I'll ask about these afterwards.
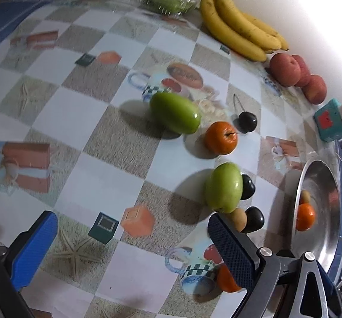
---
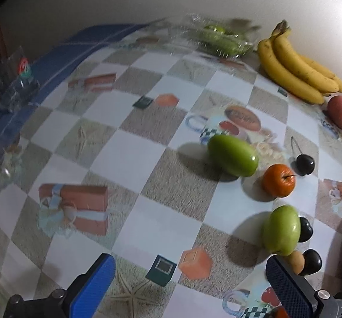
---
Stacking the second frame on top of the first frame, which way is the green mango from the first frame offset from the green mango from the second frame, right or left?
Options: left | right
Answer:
left
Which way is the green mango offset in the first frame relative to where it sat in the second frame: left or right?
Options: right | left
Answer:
left
